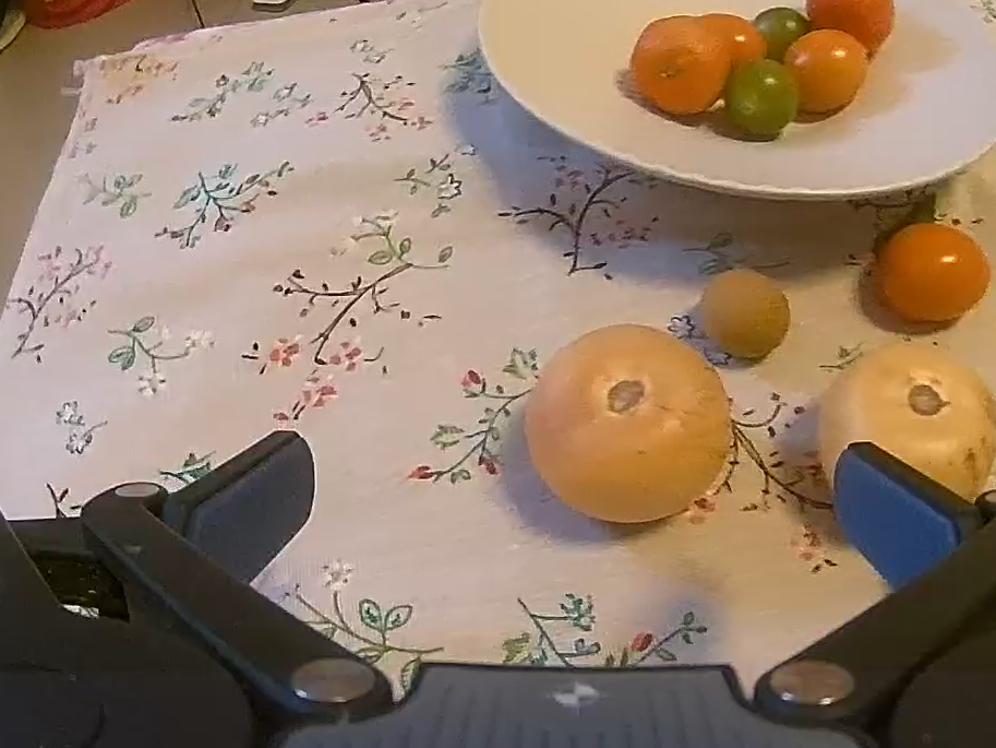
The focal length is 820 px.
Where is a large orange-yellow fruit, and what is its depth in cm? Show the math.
Location: (628, 422)
Opposite edges: (545, 364), (710, 488)
Size in the image = √((710 - 545)² + (488 - 364)²) = 206 px
Physical size ≈ 5.1 cm
Depth = focal length · physical size / size in the image = 820 · 5.1 / 206 = 20.3 cm
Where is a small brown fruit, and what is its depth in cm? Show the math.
Location: (746, 312)
Opposite edges: (704, 287), (783, 340)
Size in the image = √((783 - 704)² + (340 - 287)²) = 95 px
Physical size ≈ 2.9 cm
Depth = focal length · physical size / size in the image = 820 · 2.9 / 95 = 25.0 cm
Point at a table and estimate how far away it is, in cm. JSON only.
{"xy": [217, 209], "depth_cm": 28.8}
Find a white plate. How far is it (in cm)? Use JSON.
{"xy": [578, 22], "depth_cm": 33.5}
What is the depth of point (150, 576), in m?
0.072
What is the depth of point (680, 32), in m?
0.293
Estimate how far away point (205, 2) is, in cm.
108.4
